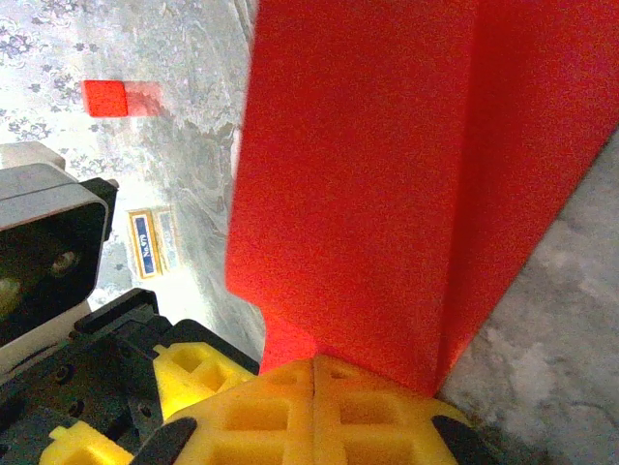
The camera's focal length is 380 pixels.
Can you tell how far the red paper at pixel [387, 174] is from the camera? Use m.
0.07 meters
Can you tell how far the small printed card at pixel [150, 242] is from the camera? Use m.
0.32 meters
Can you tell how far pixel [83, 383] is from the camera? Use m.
0.13 meters
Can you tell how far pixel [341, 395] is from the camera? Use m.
0.07 meters
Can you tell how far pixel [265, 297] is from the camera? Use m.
0.10 meters
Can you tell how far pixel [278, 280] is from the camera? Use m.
0.10 meters
